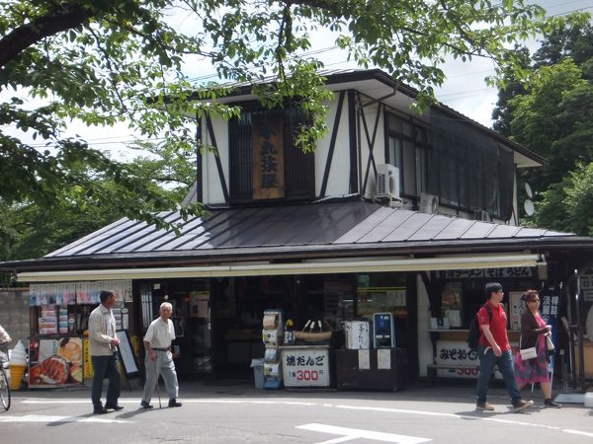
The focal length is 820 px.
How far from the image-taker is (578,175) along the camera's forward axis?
35.9 m

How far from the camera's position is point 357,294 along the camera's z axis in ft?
55.3

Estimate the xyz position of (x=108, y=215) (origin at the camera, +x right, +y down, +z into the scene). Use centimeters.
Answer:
(-770, -26, 3350)

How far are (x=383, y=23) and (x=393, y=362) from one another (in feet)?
21.0

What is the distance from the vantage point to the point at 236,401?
1365cm

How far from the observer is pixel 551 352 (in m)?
13.2

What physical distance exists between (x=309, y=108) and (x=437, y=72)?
292 cm

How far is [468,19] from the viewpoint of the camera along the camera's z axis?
11.1m

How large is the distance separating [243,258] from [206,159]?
16.1 feet

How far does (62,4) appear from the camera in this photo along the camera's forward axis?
974cm

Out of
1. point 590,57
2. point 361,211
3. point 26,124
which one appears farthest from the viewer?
point 590,57

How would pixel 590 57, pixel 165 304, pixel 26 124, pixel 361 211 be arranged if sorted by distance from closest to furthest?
pixel 26 124 → pixel 165 304 → pixel 361 211 → pixel 590 57

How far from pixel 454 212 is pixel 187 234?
27.8 ft

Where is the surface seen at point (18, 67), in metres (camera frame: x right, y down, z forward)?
(-3.38, -1.88, 9.97)

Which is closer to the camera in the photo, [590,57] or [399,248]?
[399,248]

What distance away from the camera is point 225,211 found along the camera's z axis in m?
19.1

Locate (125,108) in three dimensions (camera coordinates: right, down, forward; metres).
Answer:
(-2.65, -1.76, 12.66)

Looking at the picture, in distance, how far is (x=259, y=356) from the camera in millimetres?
18523

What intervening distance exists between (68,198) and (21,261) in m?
5.97

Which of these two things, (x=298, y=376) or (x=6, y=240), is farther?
(x=298, y=376)

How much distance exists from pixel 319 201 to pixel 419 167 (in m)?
4.00

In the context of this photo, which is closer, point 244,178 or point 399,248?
point 399,248

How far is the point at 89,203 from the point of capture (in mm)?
11776
